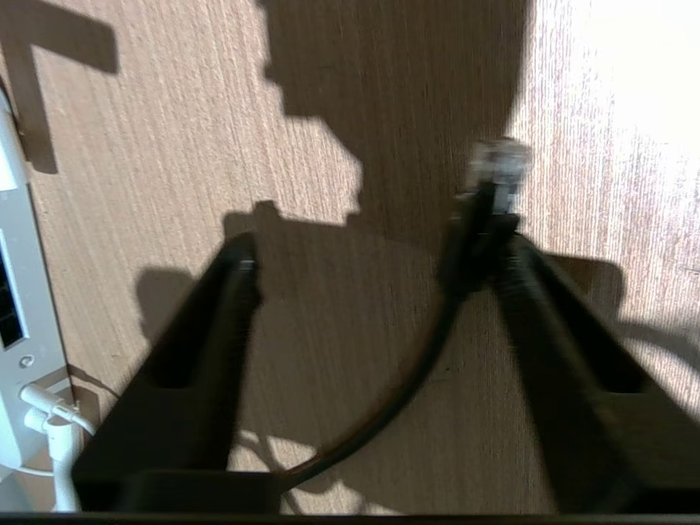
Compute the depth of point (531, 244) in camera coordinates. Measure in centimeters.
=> 11.3
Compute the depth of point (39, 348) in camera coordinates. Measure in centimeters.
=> 20.6
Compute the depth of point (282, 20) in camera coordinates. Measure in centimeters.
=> 12.1
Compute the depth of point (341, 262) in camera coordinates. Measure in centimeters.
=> 14.4
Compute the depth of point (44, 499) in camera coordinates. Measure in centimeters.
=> 28.0
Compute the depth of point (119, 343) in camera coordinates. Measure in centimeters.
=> 20.3
